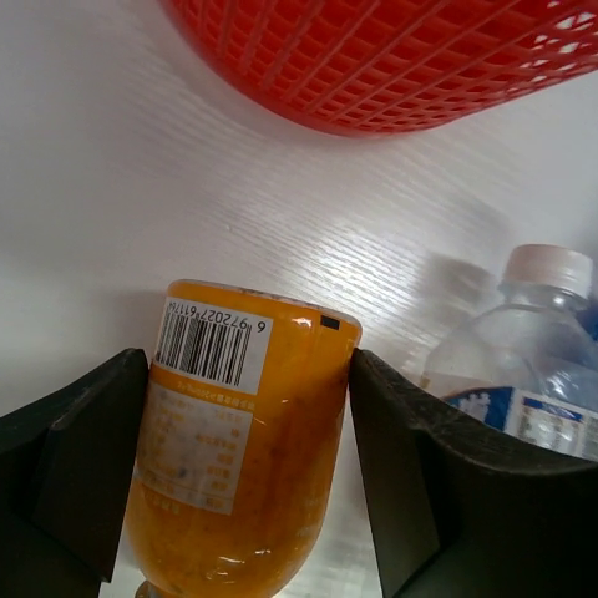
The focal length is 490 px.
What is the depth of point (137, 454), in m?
0.134
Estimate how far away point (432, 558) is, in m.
0.077
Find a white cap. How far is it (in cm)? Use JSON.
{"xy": [538, 264], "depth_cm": 18.4}
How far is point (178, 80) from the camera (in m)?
0.188
